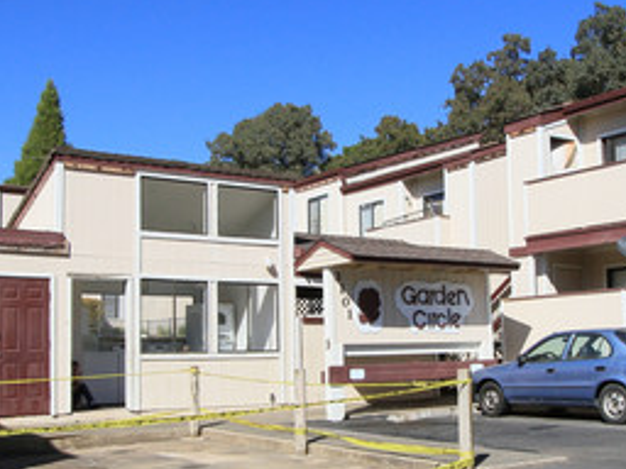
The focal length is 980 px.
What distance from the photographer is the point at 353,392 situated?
56.0 ft

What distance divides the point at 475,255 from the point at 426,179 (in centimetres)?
1010

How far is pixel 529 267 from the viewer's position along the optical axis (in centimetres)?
2358

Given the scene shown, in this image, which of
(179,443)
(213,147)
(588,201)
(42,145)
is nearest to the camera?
(179,443)

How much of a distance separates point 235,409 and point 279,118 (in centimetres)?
4502

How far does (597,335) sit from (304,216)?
737 inches

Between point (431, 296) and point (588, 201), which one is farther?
point (588, 201)

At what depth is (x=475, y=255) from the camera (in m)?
18.5

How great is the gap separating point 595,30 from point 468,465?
47533mm

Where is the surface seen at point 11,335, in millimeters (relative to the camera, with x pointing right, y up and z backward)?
(-4903, -1650, -15929)

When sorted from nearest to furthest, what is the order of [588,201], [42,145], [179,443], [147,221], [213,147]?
1. [179,443]
2. [147,221]
3. [588,201]
4. [42,145]
5. [213,147]

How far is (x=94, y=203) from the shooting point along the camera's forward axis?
669 inches

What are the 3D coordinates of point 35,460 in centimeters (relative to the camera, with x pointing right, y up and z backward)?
(-365, -297, -1286)

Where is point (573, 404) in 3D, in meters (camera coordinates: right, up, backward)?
(4.05, -2.64, -15.17)

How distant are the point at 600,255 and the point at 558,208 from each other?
6.16ft

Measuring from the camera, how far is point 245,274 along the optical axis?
1850 centimetres

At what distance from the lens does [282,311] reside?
18782mm

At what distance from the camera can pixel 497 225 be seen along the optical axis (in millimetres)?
25174

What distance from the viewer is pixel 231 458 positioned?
12.7m

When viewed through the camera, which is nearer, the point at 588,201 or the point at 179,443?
the point at 179,443

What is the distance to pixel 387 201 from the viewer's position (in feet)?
95.5

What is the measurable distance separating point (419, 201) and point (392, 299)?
37.9 ft

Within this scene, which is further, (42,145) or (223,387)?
(42,145)
